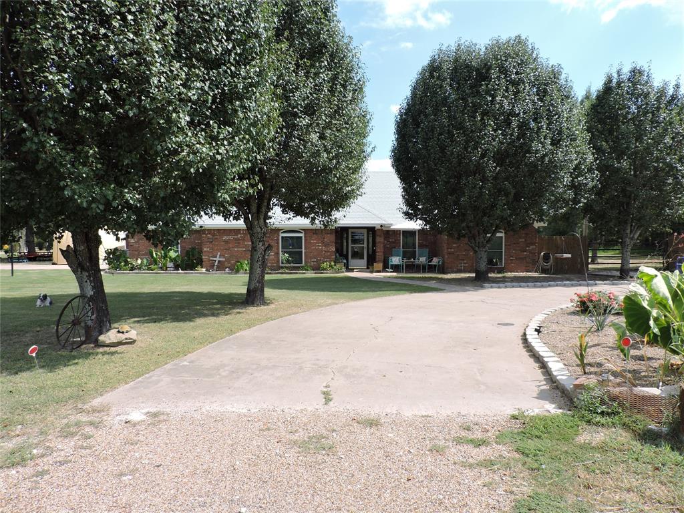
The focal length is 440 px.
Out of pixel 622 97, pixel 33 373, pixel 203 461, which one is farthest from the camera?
pixel 622 97

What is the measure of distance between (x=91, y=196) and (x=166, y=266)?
19147 millimetres

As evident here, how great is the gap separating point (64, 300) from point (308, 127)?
8.39m

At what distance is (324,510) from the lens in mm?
2670

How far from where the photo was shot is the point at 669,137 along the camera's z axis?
16750 millimetres

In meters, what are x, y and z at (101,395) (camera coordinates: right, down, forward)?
(-2.53, 1.47, 4.68)

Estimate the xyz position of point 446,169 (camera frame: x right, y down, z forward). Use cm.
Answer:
(360, -298, 1532)

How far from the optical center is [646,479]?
2.93 m

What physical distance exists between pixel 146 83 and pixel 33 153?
5.20ft

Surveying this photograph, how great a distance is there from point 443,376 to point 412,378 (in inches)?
15.0

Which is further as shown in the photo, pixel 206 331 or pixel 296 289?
pixel 296 289

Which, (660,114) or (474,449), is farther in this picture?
(660,114)

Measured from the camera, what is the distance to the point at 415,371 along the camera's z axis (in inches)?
214

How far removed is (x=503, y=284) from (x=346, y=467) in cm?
1404

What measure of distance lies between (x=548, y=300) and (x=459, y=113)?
7.06 m

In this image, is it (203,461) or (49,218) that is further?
(49,218)

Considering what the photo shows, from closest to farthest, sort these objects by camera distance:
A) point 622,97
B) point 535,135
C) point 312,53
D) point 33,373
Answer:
point 33,373, point 312,53, point 535,135, point 622,97

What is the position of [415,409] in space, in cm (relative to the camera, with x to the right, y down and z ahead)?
(71, 146, 426)

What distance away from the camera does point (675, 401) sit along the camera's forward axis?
12.5 feet

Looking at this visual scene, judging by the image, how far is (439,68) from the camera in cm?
1619

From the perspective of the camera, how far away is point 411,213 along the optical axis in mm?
18281

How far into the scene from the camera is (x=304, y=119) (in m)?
10.0

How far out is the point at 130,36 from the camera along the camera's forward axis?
17.5 feet
